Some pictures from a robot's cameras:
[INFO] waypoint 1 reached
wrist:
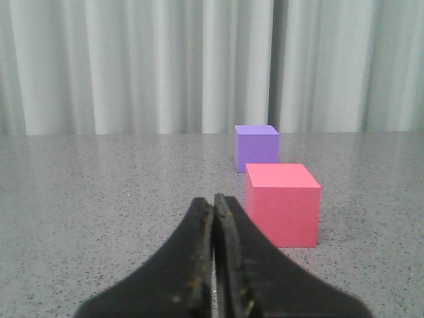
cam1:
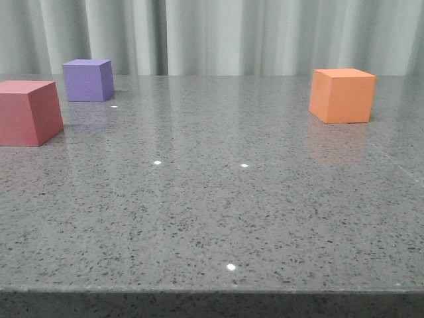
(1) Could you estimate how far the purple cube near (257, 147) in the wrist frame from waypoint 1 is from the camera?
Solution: Roughly 0.479 metres from the viewpoint.
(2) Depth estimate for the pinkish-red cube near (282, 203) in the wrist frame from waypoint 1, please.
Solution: Close to 0.290 metres.
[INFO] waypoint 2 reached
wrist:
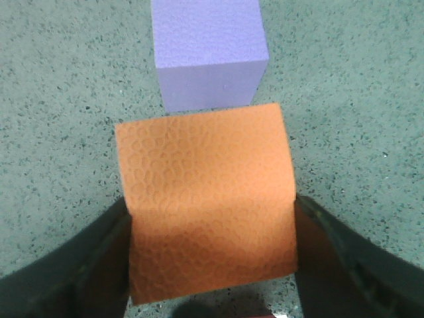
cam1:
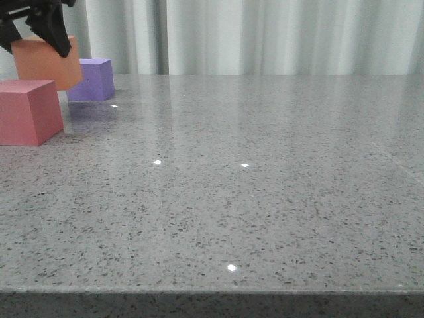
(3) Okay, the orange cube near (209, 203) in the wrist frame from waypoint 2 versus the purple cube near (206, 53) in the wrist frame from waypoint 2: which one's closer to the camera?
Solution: The orange cube, it seems.
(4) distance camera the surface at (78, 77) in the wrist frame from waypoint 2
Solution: 0.234 metres from the camera.
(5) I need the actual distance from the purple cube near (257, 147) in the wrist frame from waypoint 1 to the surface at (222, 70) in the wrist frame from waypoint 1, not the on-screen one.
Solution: It's about 0.279 metres.
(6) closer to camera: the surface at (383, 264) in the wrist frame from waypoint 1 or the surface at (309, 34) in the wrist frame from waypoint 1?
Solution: The surface at (383, 264) in the wrist frame from waypoint 1 is closer.
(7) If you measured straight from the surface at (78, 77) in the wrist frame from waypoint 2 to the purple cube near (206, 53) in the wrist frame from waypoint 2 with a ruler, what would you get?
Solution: About 0.109 metres.
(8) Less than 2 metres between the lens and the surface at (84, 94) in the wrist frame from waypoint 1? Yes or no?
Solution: Yes
